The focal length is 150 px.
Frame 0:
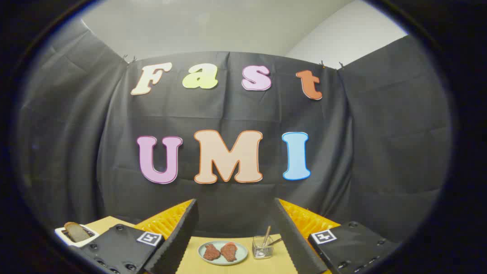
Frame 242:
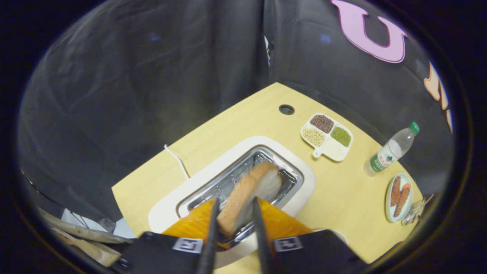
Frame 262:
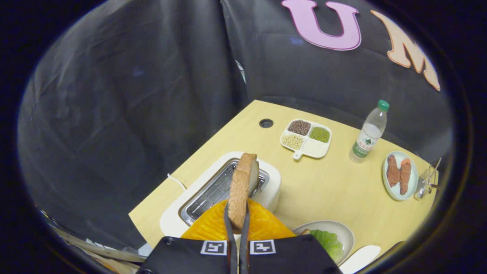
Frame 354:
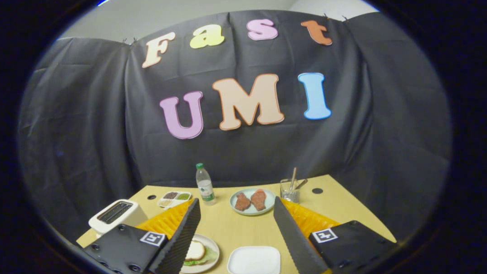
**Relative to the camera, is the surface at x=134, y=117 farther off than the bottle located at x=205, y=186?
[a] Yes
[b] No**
a

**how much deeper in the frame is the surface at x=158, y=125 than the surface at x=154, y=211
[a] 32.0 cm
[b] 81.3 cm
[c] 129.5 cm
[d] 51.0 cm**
a

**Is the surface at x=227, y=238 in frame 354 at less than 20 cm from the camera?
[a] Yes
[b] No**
b

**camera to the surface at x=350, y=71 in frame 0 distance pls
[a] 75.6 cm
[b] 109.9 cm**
a

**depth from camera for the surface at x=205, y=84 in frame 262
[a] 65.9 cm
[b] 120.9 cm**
a

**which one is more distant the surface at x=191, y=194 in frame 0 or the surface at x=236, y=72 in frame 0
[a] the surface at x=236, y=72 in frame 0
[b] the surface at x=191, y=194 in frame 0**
a

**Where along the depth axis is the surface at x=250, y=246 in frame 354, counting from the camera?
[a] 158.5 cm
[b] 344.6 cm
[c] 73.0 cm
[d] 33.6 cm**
d

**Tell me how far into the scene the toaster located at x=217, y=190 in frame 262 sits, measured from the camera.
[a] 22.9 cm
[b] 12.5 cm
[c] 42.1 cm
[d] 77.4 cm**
a

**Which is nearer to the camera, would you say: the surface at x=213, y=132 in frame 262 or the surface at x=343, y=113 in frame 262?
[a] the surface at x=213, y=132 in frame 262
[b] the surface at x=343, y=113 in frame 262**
b

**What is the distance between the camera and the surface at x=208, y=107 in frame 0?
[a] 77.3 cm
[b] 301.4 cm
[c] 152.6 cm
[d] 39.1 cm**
a

